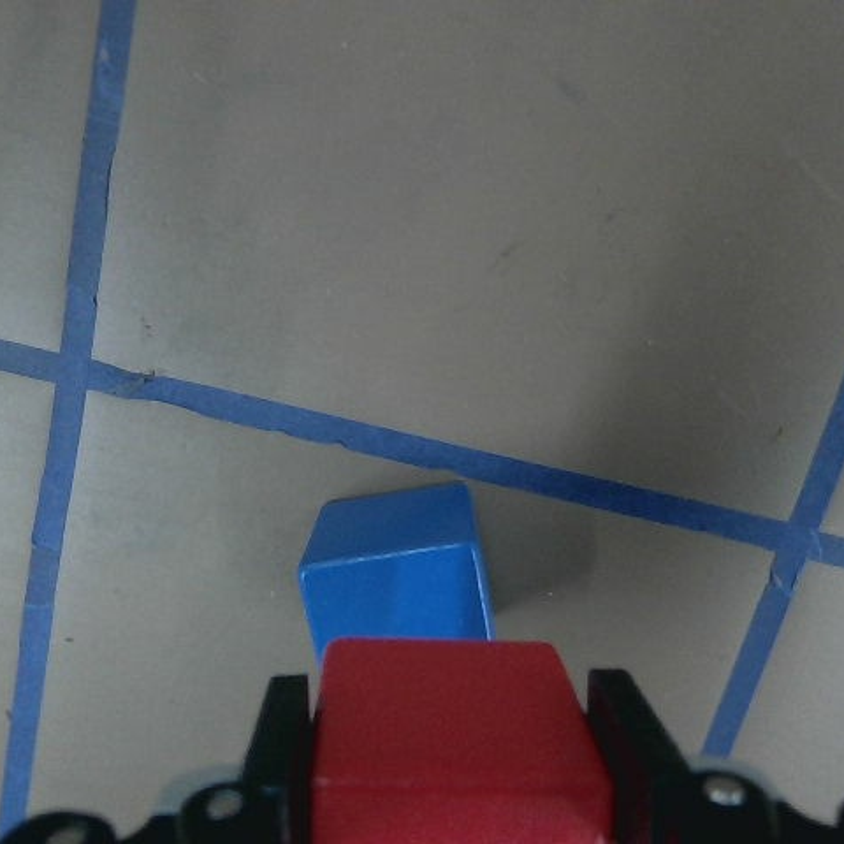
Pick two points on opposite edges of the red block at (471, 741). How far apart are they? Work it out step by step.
Actual size ≈ 4.8 cm
Endpoints: (315, 741), (593, 741)
Size in the image = 593 − 315 = 278 px
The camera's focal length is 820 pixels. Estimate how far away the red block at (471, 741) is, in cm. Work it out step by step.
Distance = focal length × actual size ÷ size in the image = 820 × 4.8 ÷ 278 = 14.2 cm
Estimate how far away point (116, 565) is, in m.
0.275
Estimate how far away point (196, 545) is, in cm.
27.2
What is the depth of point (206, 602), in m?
0.277
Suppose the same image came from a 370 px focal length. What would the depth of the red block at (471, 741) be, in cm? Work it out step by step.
Distance = focal length × actual size ÷ size in the image = 370 × 4.8 ÷ 278 = 6.4 cm
